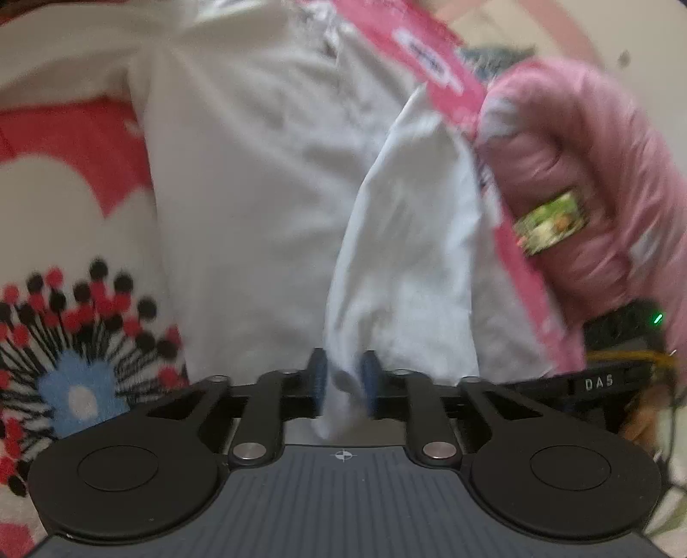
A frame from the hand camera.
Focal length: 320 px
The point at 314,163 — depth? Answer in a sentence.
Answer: The depth is 21.8 cm.
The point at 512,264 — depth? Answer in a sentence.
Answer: The depth is 41.3 cm.
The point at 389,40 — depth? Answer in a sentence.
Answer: The depth is 51.1 cm.
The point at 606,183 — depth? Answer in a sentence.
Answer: The depth is 39.1 cm.
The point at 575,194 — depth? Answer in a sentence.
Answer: The depth is 42.3 cm.
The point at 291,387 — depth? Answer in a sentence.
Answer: The depth is 9.7 cm.
